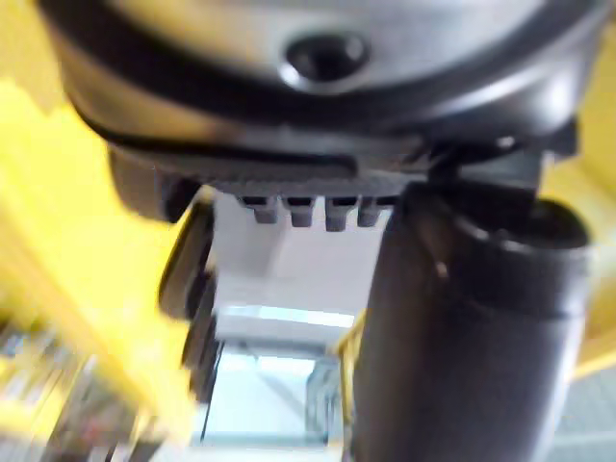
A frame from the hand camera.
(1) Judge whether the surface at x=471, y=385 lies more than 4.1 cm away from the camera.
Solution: Yes
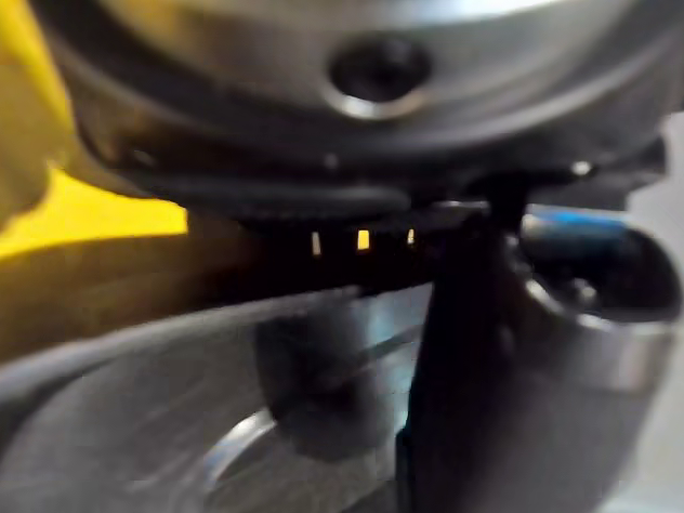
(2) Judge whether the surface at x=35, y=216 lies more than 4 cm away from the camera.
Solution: Yes
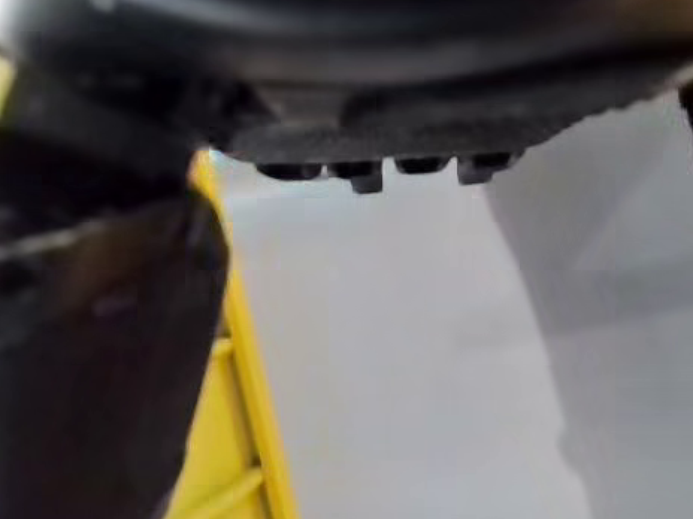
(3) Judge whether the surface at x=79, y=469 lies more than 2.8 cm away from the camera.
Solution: Yes
